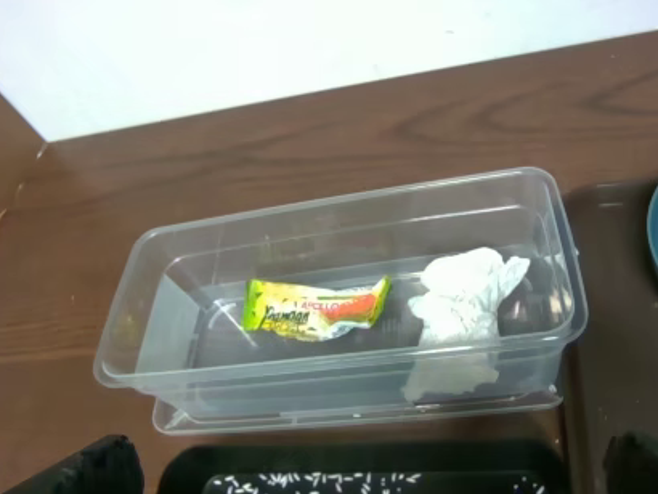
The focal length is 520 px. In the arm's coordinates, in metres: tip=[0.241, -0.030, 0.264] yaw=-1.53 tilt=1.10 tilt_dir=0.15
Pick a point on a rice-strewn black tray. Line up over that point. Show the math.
Rice-strewn black tray: pixel (479, 483)
Where the gripper would land: below the image
Offset right in the image ≈ 0.017 m
Offset up in the image ≈ 0.063 m
Image right, in the arm's axes = (cos(yaw), sin(yaw)) = (cos(-1.53), sin(-1.53)) = (0.041, -0.999)
Image up, in the arm's axes = (-sin(yaw), cos(yaw)) = (0.999, 0.041)
Move = offset right · image right + offset up · image up = 0.017 · (0.041, -0.999) + 0.063 · (0.999, 0.041) = (0.064, -0.014) m
New position = tip + move = (0.241, -0.030) + (0.064, -0.014) = (0.305, -0.044) m
Length of the move = √(0.064² + (-0.014)²) = 0.066 m
Already lined up (within 0.02 m)? 0.066 ≥ 0.02, so no
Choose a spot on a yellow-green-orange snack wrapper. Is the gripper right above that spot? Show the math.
Yellow-green-orange snack wrapper: pixel (304, 313)
Where the gripper would land: below the image
Offset right in the image ≈ -0.107 m
Offset up in the image ≈ 0.198 m
Image right, in the arm's axes = (cos(yaw), sin(yaw)) = (cos(-1.53), sin(-1.53)) = (0.041, -0.999)
Image up, in the arm's axes = (-sin(yaw), cos(yaw)) = (0.999, 0.041)
Move = offset right · image right + offset up · image up = -0.107 · (0.041, -0.999) + 0.198 · (0.999, 0.041) = (0.193, 0.115) m
New position = tip + move = (0.241, -0.030) + (0.193, 0.115) = (0.434, 0.085) m
Length of the move = √(0.193² + 0.115²) = 0.225 m
Lined up (within 0.02 m)? 0.225 ≥ 0.02, so no
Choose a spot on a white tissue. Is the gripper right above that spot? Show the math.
White tissue: pixel (471, 278)
Where the gripper would land: below the image
Offset right in the image ≈ 0.028 m
Offset up in the image ≈ 0.203 m
Image right, in the arm's axes = (cos(yaw), sin(yaw)) = (cos(-1.53), sin(-1.53)) = (0.041, -0.999)
Image up, in the arm's axes = (-sin(yaw), cos(yaw)) = (0.999, 0.041)
Move = offset right · image right + offset up · image up = 0.028 · (0.041, -0.999) + 0.203 · (0.999, 0.041) = (0.204, -0.020) m
New position = tip + move = (0.241, -0.030) + (0.204, -0.020) = (0.445, -0.050) m
Length of the move = √(0.204² + (-0.020)²) = 0.205 m
Lined up (within 0.02 m)? 0.205 ≥ 0.02, so no
